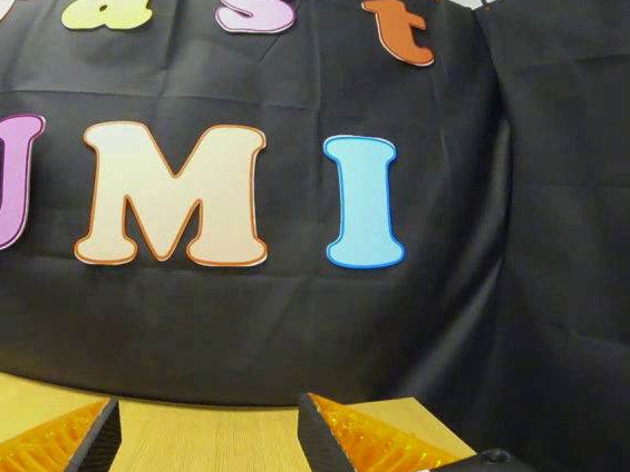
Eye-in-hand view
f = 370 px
Pixel [224, 125] — depth, in inches?
25.0
Compute the depth of pixel [401, 341] in camera coordinates. Measure in inches.
29.5
how far between pixel [401, 341] and pixel [189, 110]
Measure in inches.
27.6
